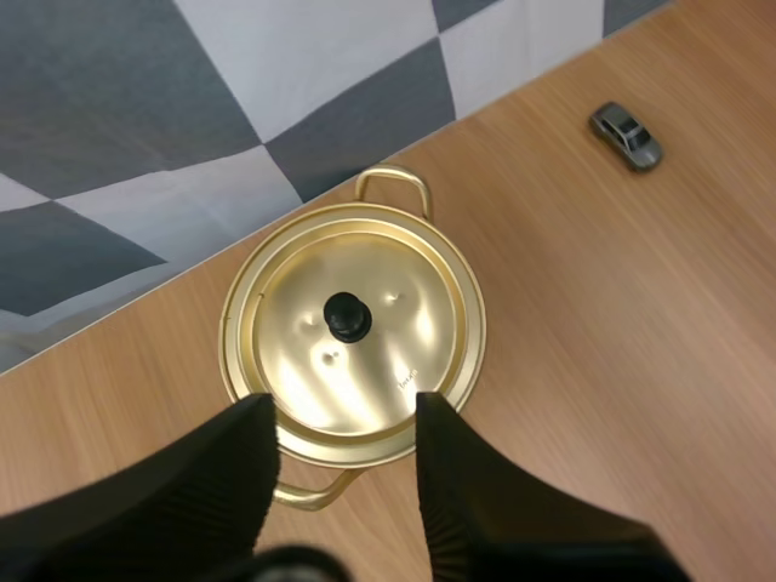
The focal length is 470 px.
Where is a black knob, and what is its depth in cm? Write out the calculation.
Location: (346, 315)
Edges: (328, 329), (366, 304)
Size in the image = √((366 - 328)² + (329 - 304)²) = 45 px
Physical size ≈ 2.6 cm
Distance from the camera = focal length × physical size / size in the image = 470 × 2.6 / 45 = 27.2 cm
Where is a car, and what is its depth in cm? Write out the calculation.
Location: (612, 124)
Edges: (598, 109), (656, 165)
Size in the image = √((656 - 598)² + (165 - 109)²) = 81 px
Physical size ≈ 6.5 cm
Distance from the camera = focal length × physical size / size in the image = 470 × 6.5 / 81 = 37.7 cm
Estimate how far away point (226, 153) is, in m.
0.339
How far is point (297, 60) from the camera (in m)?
0.315
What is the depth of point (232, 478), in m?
0.086
